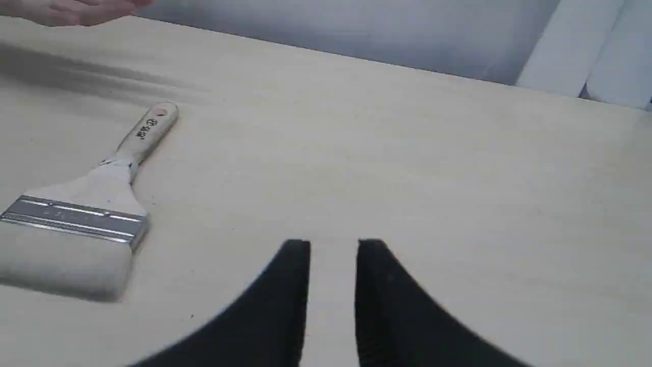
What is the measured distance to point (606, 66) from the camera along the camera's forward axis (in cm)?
65.4

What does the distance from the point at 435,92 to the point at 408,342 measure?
58.3 cm

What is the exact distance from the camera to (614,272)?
387mm

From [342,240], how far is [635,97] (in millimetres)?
568

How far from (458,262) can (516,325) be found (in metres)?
0.062

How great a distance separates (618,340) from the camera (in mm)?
327

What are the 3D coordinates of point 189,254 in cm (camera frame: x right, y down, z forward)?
(-9.6, 5.8, 32.1)

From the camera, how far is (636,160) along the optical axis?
56.3 centimetres

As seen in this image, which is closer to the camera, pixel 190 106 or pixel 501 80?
pixel 190 106

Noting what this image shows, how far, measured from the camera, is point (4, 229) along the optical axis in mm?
287

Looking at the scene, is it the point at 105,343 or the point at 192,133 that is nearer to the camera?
the point at 105,343

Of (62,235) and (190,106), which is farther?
(190,106)

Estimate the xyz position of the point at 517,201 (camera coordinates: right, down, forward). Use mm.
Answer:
(187, 28, 447)

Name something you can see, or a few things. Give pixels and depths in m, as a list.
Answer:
- paintbrush [81,214]: 0.315 m

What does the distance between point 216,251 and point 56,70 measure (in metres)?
0.316

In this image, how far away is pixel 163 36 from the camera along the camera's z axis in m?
0.612

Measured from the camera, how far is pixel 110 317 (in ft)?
0.894

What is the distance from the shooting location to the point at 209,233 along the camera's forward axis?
0.340 meters
